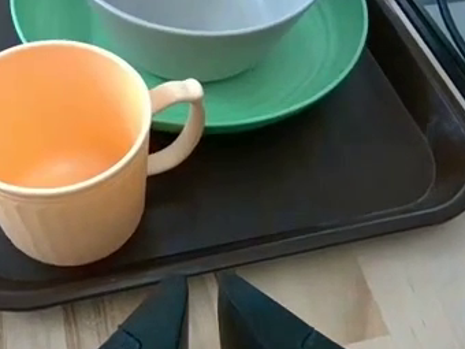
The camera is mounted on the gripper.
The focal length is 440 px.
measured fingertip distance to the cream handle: 5.3in
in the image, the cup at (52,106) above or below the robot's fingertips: above
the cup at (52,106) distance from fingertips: 6.3in
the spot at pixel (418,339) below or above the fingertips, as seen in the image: below
